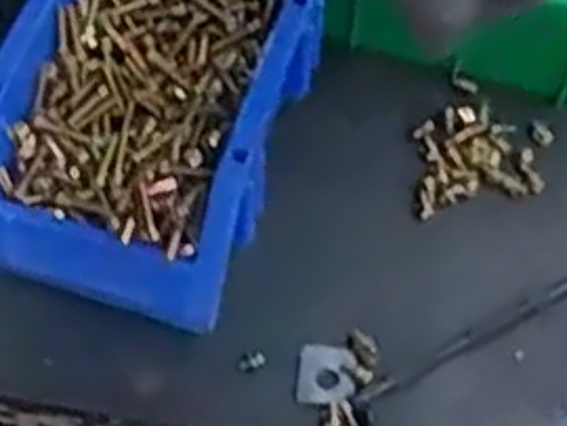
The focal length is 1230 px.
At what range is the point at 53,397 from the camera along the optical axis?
460mm

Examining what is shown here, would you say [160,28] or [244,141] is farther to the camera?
[160,28]

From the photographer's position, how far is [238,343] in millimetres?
474

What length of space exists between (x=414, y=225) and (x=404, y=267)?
2.0cm

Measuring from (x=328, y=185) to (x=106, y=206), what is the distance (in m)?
0.10

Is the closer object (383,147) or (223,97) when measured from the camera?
(223,97)

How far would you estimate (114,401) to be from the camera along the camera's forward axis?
46.0cm

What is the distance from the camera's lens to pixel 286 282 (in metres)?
0.49

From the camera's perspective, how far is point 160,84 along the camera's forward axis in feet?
1.55

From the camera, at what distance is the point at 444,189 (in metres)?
0.51

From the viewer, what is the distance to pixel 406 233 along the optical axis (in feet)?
1.66

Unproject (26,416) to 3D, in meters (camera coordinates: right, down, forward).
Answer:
(-0.099, 0.078, 0.467)

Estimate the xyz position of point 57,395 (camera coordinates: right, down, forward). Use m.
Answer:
(-0.085, 0.069, 0.460)

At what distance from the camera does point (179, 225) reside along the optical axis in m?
0.45

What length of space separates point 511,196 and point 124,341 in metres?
0.17

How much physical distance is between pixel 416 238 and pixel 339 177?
4.2cm

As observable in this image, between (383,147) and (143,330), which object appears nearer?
(143,330)

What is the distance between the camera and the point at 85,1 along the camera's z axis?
0.48 metres

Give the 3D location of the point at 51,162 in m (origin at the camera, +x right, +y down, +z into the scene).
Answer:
(-0.088, -0.019, 0.464)

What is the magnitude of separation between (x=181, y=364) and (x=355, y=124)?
133 mm
